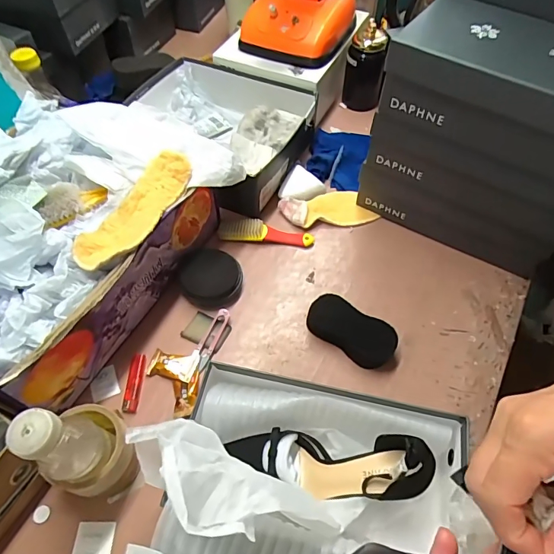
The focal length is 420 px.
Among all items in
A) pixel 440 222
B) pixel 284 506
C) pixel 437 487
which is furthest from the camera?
pixel 440 222

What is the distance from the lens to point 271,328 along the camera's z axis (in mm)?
624

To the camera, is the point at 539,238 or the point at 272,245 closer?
the point at 539,238

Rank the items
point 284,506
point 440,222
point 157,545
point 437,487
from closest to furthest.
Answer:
point 284,506 < point 157,545 < point 437,487 < point 440,222

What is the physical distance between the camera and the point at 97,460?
0.44 m

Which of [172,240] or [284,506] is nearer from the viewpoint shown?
[284,506]

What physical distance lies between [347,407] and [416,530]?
14.5 centimetres

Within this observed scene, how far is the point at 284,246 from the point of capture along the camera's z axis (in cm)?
70.0

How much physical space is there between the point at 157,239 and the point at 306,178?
30.8cm

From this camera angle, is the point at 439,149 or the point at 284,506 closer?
the point at 284,506

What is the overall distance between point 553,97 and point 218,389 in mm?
488

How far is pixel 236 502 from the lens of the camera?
0.34 meters

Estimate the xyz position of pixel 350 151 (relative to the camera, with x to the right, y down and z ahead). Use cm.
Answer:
(13.5, -23.0, 77.8)

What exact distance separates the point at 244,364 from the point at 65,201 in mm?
321

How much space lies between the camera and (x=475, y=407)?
0.55 m

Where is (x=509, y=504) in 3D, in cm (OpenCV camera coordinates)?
(11.7, 11.4, 21.4)

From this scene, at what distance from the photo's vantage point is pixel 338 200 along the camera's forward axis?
0.74 metres

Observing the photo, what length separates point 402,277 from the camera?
66.9 centimetres

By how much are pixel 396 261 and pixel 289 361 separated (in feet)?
0.81

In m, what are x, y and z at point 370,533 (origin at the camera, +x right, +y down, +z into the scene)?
(0.102, 0.277, 0.458)

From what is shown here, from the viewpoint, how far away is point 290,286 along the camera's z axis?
2.178 ft

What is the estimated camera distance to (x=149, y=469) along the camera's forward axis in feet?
1.33

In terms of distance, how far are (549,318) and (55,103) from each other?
1087 millimetres
